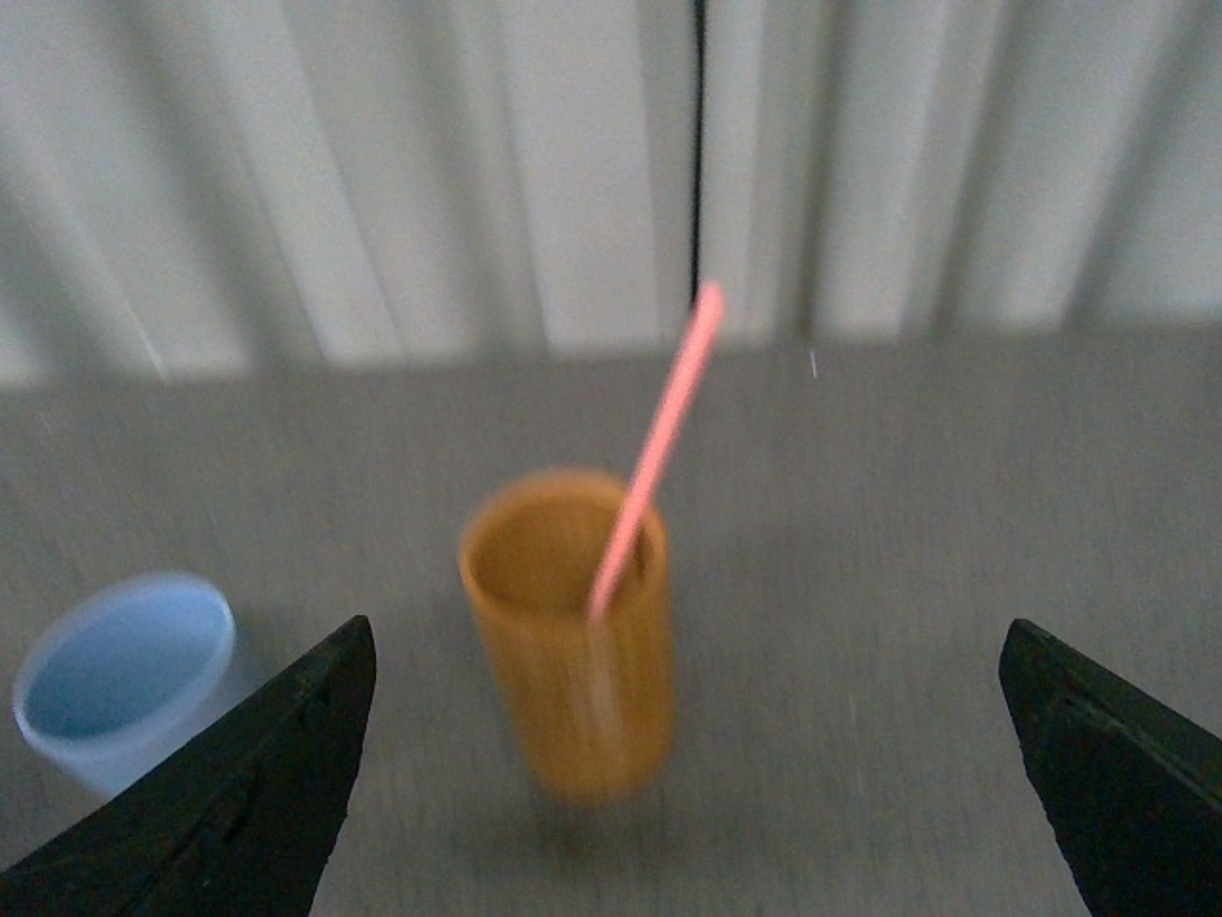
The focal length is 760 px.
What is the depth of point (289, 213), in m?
0.579
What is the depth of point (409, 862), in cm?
32.2
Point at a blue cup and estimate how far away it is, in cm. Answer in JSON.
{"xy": [125, 677], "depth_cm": 33.2}
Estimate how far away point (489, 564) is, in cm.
29.4
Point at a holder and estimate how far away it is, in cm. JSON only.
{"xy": [575, 669], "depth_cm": 27.2}
